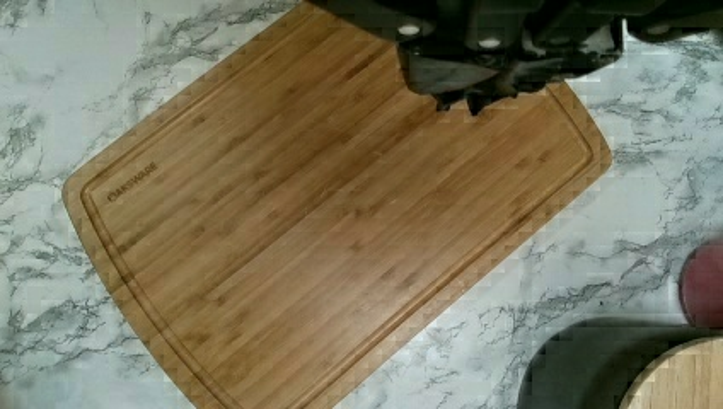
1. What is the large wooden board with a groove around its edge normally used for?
It is normally used as a surface for cutting and chopping food.
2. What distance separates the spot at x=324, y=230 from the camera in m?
0.448 m
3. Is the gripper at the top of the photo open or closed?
The gripper looks closed, with its dark fingertips close together.
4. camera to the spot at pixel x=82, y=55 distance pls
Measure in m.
0.493 m
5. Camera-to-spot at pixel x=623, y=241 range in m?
0.461 m
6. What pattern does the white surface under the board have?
Grey marble-like veins
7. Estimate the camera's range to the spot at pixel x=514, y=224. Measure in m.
0.449 m
